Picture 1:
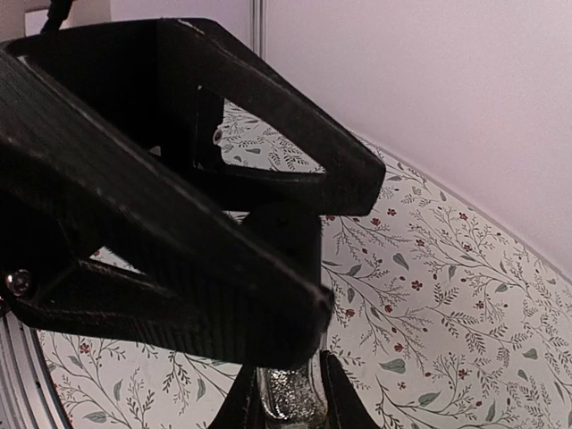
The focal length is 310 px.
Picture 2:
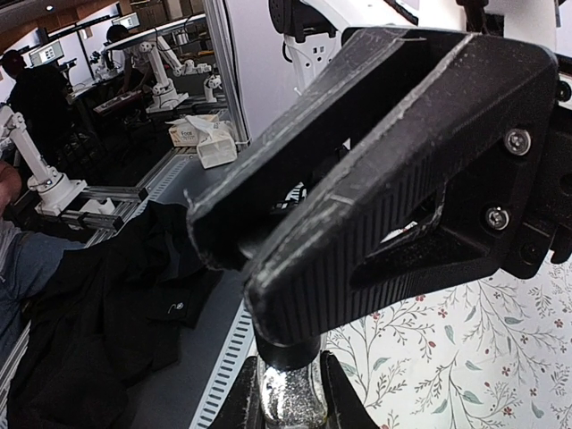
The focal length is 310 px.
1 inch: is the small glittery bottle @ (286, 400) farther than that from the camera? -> Yes.
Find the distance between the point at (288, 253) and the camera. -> Roughly 1.6 inches.
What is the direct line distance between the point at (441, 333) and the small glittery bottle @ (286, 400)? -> Roughly 15.4 inches.
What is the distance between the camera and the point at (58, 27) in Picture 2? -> Roughly 123.2 inches.
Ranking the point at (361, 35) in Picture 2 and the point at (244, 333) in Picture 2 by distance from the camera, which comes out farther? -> The point at (244, 333) in Picture 2.
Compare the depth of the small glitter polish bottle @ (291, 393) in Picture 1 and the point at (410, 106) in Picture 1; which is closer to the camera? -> The small glitter polish bottle @ (291, 393) in Picture 1.
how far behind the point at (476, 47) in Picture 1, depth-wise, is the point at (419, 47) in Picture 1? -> Roughly 3.1 inches.
